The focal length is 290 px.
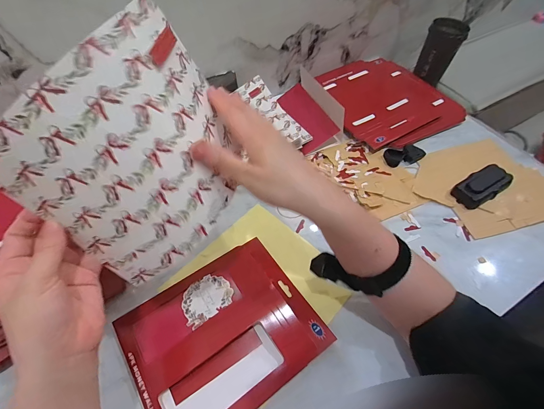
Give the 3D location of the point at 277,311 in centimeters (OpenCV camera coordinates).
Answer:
(0.7, 14.3, 39.1)

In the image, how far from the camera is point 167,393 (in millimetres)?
355

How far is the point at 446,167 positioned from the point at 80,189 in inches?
25.20

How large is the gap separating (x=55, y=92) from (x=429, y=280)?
1.306 feet

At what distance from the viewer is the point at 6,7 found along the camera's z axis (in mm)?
366

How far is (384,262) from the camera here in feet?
0.98

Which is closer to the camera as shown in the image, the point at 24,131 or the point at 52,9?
the point at 24,131

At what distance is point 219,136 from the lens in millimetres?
308

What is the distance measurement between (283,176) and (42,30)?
40.3 cm

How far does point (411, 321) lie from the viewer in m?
0.35

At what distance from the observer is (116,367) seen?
14.85 inches

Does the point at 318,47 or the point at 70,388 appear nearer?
the point at 70,388

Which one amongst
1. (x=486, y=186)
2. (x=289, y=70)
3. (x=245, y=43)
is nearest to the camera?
(x=486, y=186)

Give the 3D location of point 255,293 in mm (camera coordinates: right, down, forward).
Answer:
(-23, 123, 405)

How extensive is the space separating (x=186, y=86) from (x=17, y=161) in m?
0.15

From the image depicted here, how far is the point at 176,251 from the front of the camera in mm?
285

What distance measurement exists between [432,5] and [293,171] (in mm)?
784

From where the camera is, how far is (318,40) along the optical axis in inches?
25.42

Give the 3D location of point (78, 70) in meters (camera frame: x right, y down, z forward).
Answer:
(-0.134, -0.093, 0.203)

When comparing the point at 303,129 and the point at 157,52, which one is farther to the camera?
the point at 303,129

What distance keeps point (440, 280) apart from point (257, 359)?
0.24 m

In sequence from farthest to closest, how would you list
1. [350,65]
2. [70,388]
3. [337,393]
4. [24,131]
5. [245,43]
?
[350,65] > [245,43] > [337,393] > [70,388] > [24,131]

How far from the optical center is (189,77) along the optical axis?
0.949 feet
